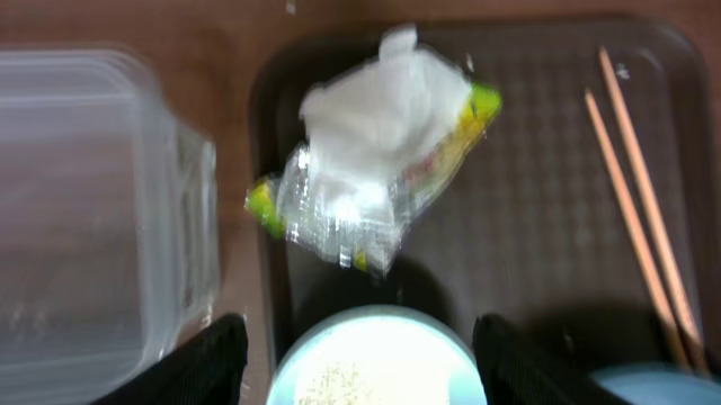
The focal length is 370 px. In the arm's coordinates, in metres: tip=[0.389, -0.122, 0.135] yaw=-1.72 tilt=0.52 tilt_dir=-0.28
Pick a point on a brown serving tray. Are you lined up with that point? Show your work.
Brown serving tray: at (516, 251)
Going straight down, the gripper lands at: (344, 268)
Offset right in the picture ≈ 0.113 m
Offset up in the picture ≈ 0.011 m
Picture right, in the arm's axes = (cos(yaw), sin(yaw)) = (cos(-1.72), sin(-1.72)) = (-0.149, -0.989)
Picture up, in the arm's axes = (-sin(yaw), cos(yaw)) = (0.989, -0.149)
Move = offset right · picture right + offset up · picture up = 0.113 · (-0.149, -0.989) + 0.011 · (0.989, -0.149) = (-0.006, -0.113) m
New position = tip + move = (0.389, -0.122) + (-0.006, -0.113) = (0.383, -0.235) m
Length of the move = √((-0.006)² + (-0.113)²) = 0.113 m
Lined up (within 0.02 m)? 0.113 ≥ 0.02, so no
